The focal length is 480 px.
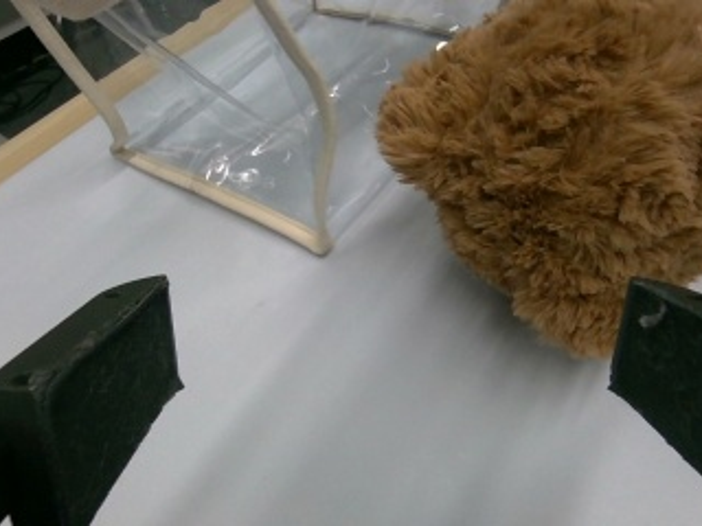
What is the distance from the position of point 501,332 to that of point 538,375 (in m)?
0.03

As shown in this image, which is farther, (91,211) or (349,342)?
(91,211)

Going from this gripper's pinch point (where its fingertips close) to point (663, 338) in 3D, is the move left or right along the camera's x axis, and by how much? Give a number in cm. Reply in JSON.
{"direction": "right", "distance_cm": 4.4}

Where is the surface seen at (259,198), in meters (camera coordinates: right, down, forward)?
(-0.059, -0.042, 0.312)

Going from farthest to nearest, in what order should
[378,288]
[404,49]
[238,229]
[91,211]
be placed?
[404,49]
[91,211]
[238,229]
[378,288]

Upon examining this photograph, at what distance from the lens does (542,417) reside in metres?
0.20

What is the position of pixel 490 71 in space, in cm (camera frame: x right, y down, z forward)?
(5.1, -7.0, 17.4)

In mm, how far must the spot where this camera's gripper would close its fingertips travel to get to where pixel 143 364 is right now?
57

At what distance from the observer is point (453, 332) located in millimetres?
235

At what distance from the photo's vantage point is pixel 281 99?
37.8 cm

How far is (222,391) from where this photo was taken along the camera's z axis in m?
0.23

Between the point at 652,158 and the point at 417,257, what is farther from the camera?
the point at 417,257

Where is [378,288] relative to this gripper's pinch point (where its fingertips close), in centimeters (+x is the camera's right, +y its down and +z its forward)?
(0.5, 0.6, 14.4)

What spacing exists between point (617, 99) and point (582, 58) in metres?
0.02

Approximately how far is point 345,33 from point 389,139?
0.920 ft

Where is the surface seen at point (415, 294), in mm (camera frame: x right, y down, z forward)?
(34, 17, 251)

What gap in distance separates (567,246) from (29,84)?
2574 millimetres

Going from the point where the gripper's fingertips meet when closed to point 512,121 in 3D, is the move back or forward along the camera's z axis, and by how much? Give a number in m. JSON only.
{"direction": "forward", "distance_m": 0.046}

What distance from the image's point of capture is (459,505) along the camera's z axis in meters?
0.19

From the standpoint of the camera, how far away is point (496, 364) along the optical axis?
8.73 inches

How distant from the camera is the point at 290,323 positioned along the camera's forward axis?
0.25 meters

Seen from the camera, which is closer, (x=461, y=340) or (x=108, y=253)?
(x=461, y=340)

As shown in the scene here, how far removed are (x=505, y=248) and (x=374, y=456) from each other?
10.4cm

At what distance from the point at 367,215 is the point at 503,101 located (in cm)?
13.8

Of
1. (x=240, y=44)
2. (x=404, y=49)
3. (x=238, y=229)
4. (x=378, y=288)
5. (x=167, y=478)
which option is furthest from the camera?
(x=240, y=44)

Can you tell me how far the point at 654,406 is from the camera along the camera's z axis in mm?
83

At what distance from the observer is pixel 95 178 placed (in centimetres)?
35.1
